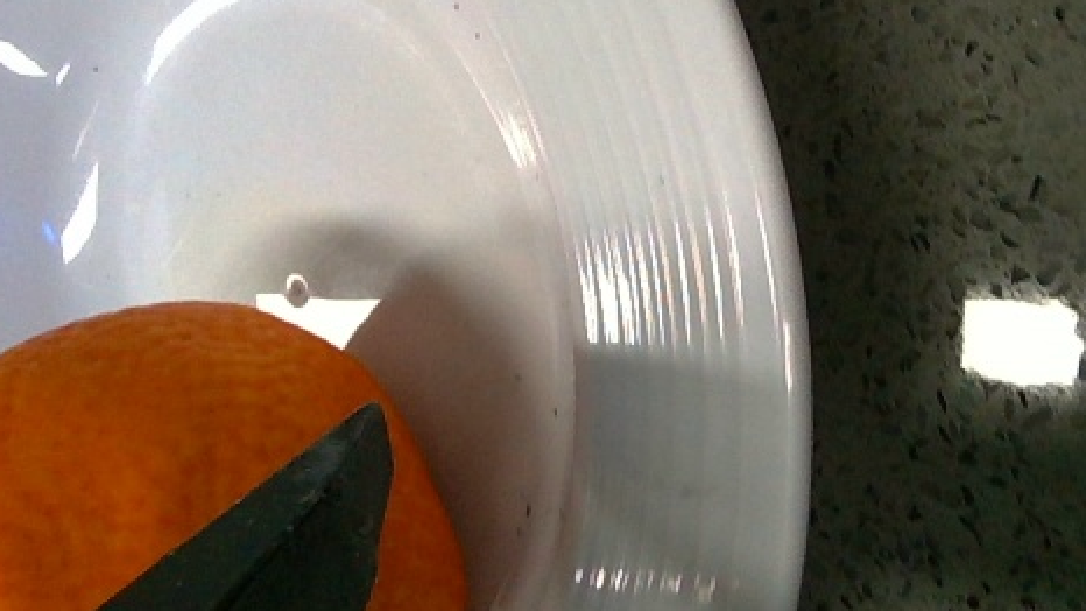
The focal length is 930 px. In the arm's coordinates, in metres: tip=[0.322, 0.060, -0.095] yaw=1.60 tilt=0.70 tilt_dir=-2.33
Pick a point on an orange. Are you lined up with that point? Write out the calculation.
Orange: at (120, 516)
Going straight down, the gripper lands at: (749, 429)
Offset right in the picture ≈ -0.059 m
Offset up in the picture ≈ -0.011 m
Picture right, in the arm's axes = (cos(yaw), sin(yaw)) = (cos(1.60), sin(1.60)) = (-0.029, 1.000)
Picture up, in the arm's axes = (-sin(yaw), cos(yaw)) = (-1.000, -0.029)
Move = offset right × picture right + offset up × picture up = -0.059 × (-0.029, 1.000) + (-0.011) × (-1.000, -0.029) = (0.013, -0.059) m
New position = tip + move = (0.322, 0.060) + (0.013, -0.059) = (0.335, 0.001) m
Length of the move = √(0.013² + (-0.059)²) = 0.060 m
Lined up (within 0.02 m)? 0.060 ≥ 0.02, so no
